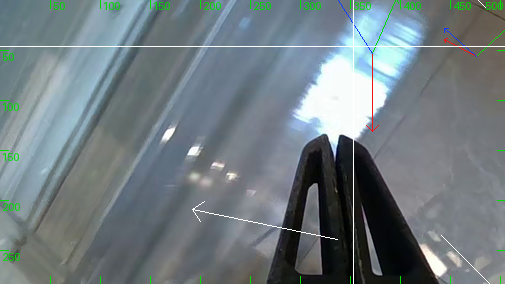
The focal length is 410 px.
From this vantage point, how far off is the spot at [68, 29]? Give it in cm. 37.3 centimeters
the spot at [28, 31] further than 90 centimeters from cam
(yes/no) no
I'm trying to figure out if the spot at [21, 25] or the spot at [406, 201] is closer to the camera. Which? the spot at [21, 25]
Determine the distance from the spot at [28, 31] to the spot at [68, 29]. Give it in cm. 3.5 centimeters
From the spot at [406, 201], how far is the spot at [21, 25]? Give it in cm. 88.2 centimeters
